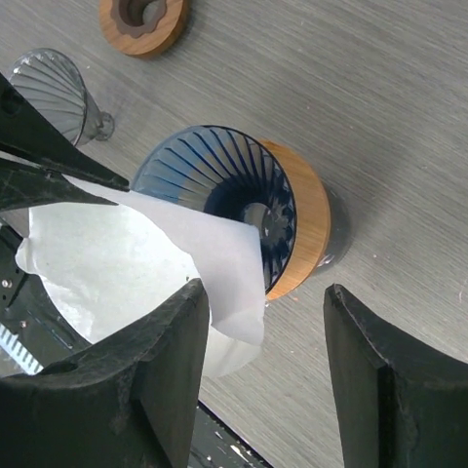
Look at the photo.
the filter located at [231, 263] sideways distance from gripper: 0.014 meters left.
tool tip to the wooden collar located at [309, 219]: 0.104 meters.
distance, fingertips to the dark blue ribbed dripper located at [221, 185]: 0.124 meters.
jaw tips to the filter located at [231, 263] forward along the gripper's axis: 0.022 meters.
